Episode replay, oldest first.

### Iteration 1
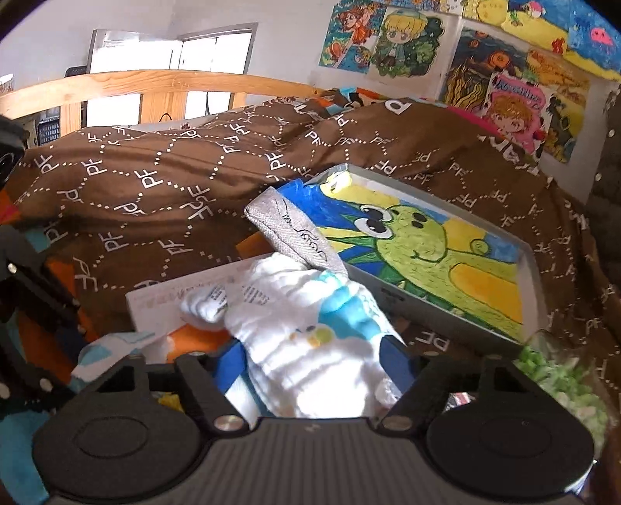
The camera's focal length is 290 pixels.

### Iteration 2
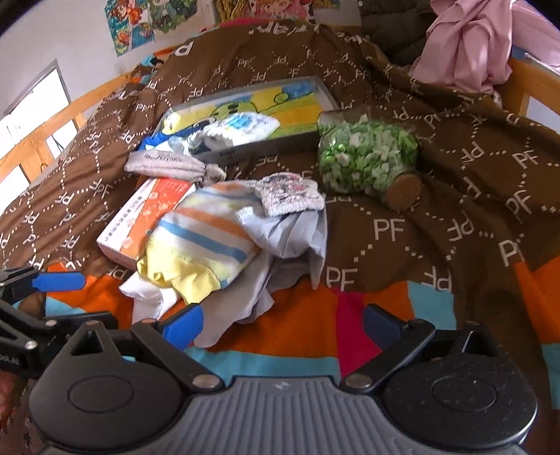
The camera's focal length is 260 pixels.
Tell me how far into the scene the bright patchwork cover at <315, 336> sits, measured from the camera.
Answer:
approx. 189 millimetres
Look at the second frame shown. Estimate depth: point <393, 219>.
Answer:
approx. 253 millimetres
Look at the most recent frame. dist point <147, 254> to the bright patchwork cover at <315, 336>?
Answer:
approx. 180 millimetres
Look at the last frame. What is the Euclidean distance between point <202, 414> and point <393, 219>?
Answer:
approx. 255 millimetres
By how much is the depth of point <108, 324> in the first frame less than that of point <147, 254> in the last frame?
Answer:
56 millimetres
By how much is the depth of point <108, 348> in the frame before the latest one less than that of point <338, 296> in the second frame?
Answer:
92 millimetres
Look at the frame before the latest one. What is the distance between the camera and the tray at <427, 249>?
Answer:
approx. 382 millimetres
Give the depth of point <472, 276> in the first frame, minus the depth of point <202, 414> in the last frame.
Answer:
309 millimetres
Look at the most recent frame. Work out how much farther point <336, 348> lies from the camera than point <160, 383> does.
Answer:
approx. 130 millimetres
